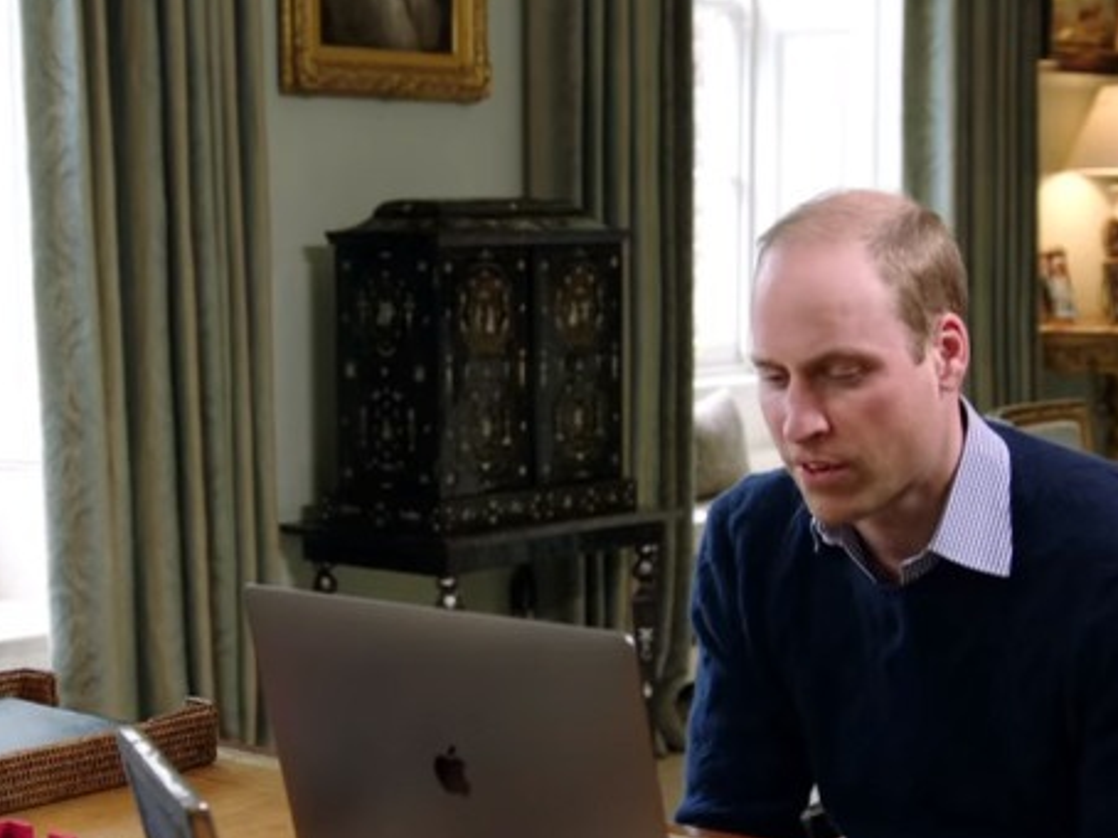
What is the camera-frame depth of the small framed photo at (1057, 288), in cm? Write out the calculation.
Edge pixels: (1052, 248), (1063, 320)
Actual span across the view ≈ 22.1 cm
Apparent span = √((1063 − 1052)² + (320 − 248)²) = 73 px
Focal length ≈ 2330 px
Distance from the camera = focal length × actual span / apparent span = 2330 × 22.1 / 73 = 705.4 cm
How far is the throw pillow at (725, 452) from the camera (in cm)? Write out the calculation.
Edge pixels: (716, 389), (722, 493)
Actual span across the view ≈ 27.4 cm
Apparent span = √((722 − 716)² + (493 − 389)²) = 104 px
Distance from the camera = focal length × actual span / apparent span = 2330 × 27.4 / 104 = 613.9 cm
